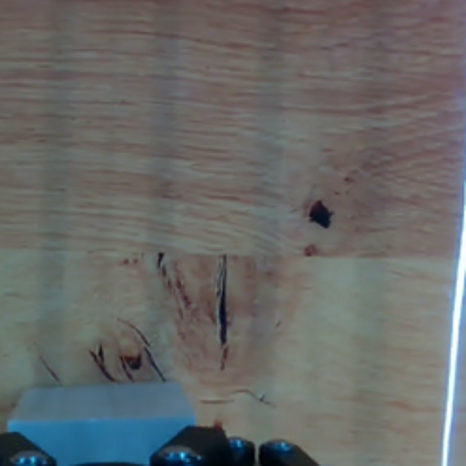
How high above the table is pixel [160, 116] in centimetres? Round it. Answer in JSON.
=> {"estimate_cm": 0}
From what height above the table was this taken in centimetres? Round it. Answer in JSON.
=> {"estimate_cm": 32}
